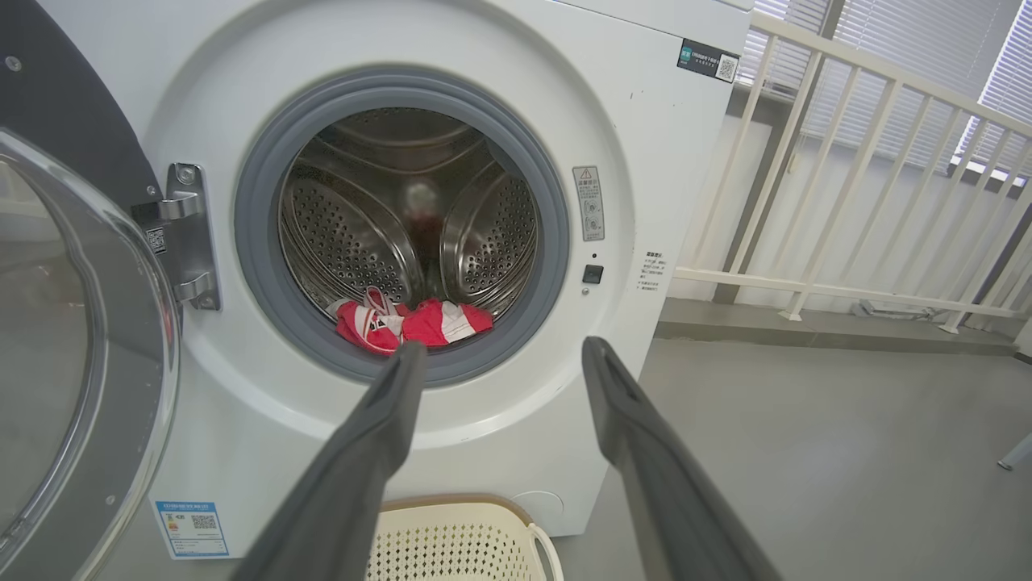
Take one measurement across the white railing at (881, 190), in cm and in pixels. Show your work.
True span ≈ 95.2 cm
Edges: (849, 298), (916, 76)
Span in pixels = √((916 − 849)² + (298 − 76)²) = 232 px
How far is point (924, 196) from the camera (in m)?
1.725
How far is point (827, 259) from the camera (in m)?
1.797
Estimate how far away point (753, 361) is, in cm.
148.8
